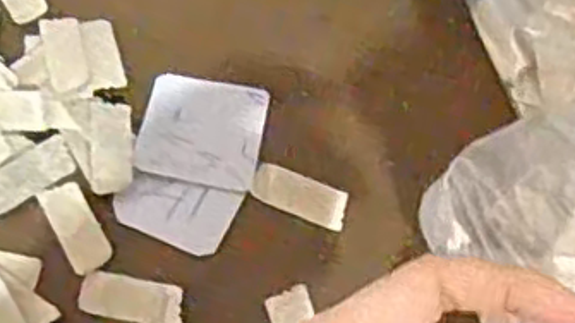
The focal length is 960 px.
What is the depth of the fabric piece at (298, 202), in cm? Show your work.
Edges: (253, 178), (345, 214)
Real span ≈ 4.2 cm
Apparent span = √((345 − 253)² + (214 − 178)²) = 99 px
Depth = focal length × real span ÷ apparent span = 960 × 4.2 ÷ 99 = 40.7 cm
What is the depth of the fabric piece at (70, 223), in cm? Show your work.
Edges: (56, 186), (98, 269)
Real span ≈ 3.9 cm
Apparent span = √((98 − 56)² + (269 − 186)²) = 93 px
Depth = focal length × real span ÷ apparent span = 960 × 3.9 ÷ 93 = 40.3 cm
